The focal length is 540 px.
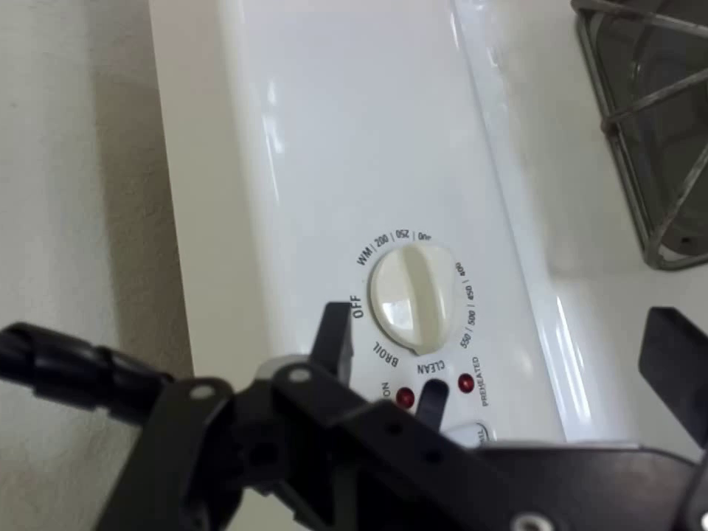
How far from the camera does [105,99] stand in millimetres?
426

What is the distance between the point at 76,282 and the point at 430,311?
250 mm

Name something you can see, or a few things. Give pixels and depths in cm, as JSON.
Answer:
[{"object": "wall", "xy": [29, 184], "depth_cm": 37.7}, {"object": "cream oven knob", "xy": [414, 299], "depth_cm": 25.2}]

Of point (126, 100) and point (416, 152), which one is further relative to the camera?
point (126, 100)

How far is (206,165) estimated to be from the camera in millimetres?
265

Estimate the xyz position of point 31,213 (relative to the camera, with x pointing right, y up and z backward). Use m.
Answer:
(-0.210, 0.034, -0.372)

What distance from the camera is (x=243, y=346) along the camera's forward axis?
0.24 m

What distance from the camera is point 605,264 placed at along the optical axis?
39.6 cm

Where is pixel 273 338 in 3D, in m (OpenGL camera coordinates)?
(-0.033, -0.030, -0.227)

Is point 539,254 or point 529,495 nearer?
point 529,495

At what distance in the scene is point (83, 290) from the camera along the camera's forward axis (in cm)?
37.5

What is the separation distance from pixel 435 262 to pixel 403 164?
0.180ft

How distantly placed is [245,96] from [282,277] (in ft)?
0.28

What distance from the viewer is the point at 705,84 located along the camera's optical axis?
1.161 ft

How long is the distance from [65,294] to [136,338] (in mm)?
52

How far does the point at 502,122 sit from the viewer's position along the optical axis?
0.44 meters

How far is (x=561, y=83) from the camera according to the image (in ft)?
1.38

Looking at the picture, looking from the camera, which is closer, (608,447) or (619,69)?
(608,447)
